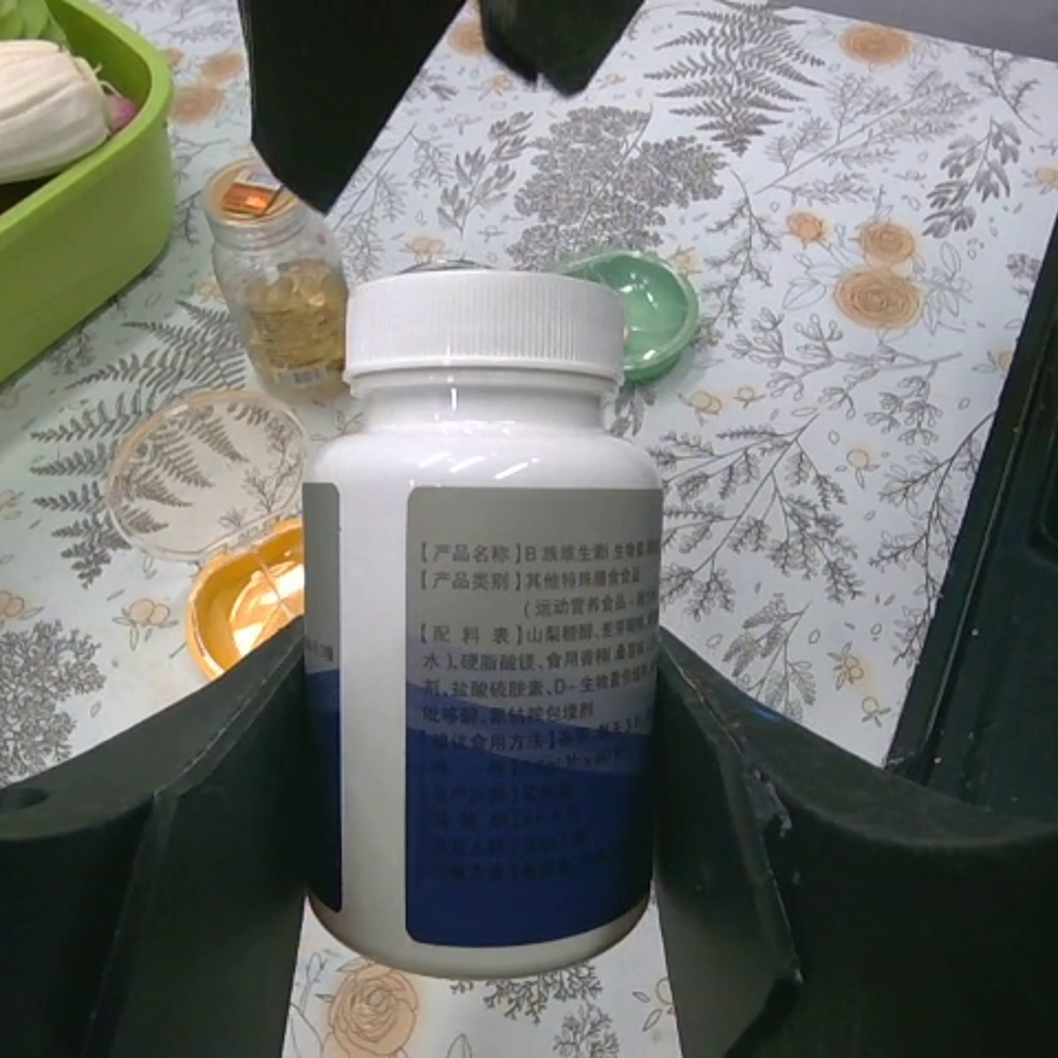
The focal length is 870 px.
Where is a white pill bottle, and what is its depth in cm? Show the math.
Pixel: (481, 530)
Opposite edges: (483, 272), (483, 977)
Size in the image = 977 − 272 = 705 px
Real size ≈ 8.6 cm
Depth = focal length × real size / size in the image = 870 × 8.6 / 705 = 10.6 cm
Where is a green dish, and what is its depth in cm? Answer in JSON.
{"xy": [657, 296], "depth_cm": 39.1}
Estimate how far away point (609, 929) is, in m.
0.113
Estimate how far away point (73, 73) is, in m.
0.342
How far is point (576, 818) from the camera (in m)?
0.106
